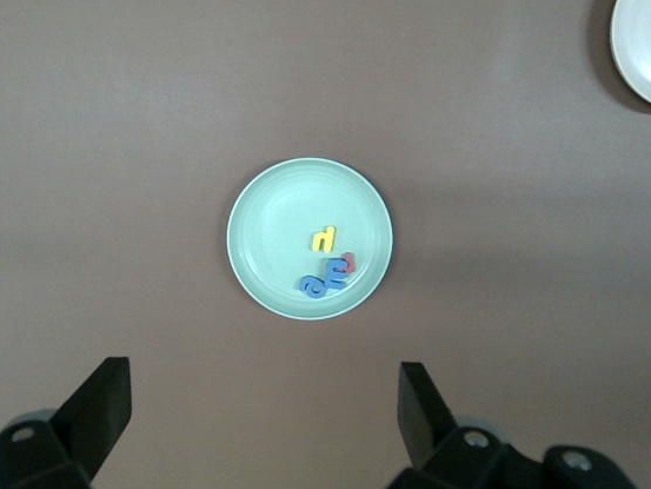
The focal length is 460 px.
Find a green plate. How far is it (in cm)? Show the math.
Position in the image: (268, 207)
Endpoints: (226, 239), (392, 239)
Size in pixels = 392 - 226 = 166 px
Physical size ≈ 20.0 cm
Distance from the camera = focal length × physical size / size in pixels = 460 × 20.0 / 166 = 55.4 cm
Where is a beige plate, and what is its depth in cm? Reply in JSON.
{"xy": [644, 22], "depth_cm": 53.4}
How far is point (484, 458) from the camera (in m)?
0.098
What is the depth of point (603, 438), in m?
0.609
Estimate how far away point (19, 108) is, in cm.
56.1
